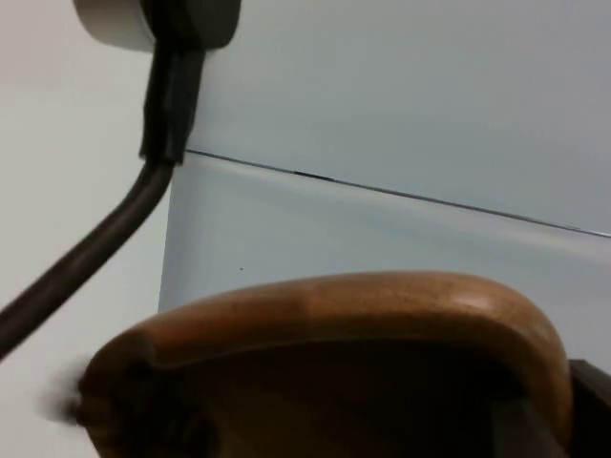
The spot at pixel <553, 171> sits 48.2 cm from the camera.
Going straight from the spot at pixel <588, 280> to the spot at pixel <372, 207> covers 19.2 cm.
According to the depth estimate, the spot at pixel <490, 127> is 49.4 cm from the camera.
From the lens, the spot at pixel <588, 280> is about 48.7 cm away.
